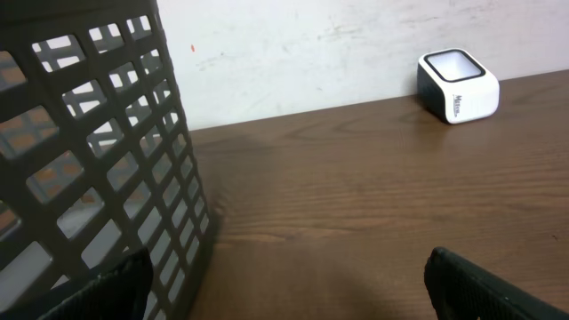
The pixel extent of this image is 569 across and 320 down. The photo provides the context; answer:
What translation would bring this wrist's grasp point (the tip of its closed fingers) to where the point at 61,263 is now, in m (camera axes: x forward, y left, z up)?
(0.035, 0.101, -0.013)

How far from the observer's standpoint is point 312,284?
26.5 cm

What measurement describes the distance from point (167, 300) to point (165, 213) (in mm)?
67

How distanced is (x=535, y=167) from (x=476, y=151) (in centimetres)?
6.6

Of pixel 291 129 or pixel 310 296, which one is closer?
pixel 310 296

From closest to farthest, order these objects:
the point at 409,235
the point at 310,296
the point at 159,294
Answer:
the point at 159,294 → the point at 310,296 → the point at 409,235

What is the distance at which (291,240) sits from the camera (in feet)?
1.028

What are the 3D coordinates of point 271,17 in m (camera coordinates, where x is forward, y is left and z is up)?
(0.511, 0.026, 0.255)

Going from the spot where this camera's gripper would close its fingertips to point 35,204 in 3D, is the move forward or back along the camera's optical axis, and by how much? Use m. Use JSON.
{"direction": "forward", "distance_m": 0.024}

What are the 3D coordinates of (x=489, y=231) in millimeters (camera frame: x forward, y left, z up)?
(279, -198, -69)

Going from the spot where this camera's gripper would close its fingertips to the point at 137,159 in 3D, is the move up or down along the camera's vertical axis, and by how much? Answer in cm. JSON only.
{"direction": "up", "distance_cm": 3.5}

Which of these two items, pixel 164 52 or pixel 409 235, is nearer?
pixel 164 52

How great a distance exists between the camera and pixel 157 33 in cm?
22.0

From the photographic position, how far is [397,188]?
354mm

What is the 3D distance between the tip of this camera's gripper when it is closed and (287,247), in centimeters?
21.8

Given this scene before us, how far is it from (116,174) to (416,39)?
0.555 m

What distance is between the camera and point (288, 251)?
302 millimetres

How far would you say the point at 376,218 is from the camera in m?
0.319

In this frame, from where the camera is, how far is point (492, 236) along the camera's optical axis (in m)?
0.274

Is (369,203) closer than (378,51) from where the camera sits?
Yes

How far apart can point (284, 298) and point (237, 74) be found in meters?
0.432

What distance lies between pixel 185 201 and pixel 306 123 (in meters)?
0.340

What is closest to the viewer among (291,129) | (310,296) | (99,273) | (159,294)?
(99,273)

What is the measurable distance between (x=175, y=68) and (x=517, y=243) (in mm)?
576

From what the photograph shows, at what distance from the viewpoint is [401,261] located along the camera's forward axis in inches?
10.56

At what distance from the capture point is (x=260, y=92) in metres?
0.584

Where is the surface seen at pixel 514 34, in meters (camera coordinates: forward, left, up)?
(0.540, -0.431, 0.239)
